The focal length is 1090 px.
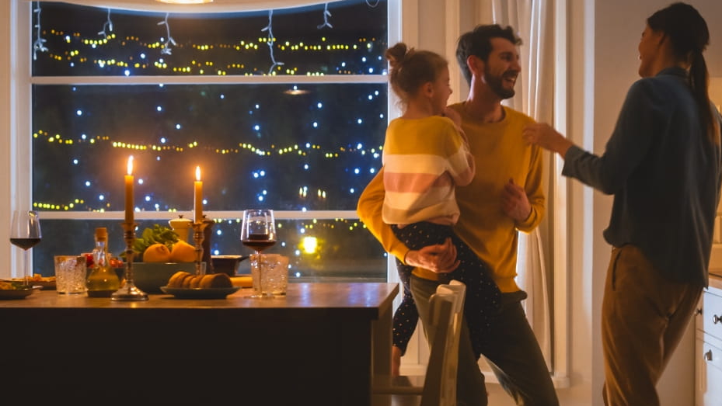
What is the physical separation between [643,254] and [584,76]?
123cm

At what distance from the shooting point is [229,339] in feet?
8.33

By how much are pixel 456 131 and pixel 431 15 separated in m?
1.36

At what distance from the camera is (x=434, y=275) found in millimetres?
3532

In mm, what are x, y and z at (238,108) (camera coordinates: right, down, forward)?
(-546, -423, 4941)

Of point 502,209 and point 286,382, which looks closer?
point 286,382

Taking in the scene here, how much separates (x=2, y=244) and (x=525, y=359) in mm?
2407

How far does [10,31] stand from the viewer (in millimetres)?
4797

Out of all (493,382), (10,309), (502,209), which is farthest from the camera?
(493,382)

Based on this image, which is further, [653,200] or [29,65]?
[29,65]

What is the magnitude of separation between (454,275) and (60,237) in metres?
2.18

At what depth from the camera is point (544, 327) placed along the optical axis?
434 cm

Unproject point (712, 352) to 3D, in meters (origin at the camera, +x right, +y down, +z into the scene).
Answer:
(1.20, 0.51, 3.70)

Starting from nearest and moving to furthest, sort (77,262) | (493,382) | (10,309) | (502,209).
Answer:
(10,309)
(77,262)
(502,209)
(493,382)

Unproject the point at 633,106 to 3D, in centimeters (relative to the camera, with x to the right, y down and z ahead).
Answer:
(80, -28, 319)

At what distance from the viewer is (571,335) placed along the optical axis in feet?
14.1

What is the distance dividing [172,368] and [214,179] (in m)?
2.44

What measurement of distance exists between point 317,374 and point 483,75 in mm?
1520

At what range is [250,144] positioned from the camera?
4933 millimetres

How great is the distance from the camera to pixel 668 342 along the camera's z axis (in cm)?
333

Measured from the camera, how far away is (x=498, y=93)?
12.1ft

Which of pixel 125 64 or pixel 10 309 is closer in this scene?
pixel 10 309

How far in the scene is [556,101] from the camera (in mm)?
4370
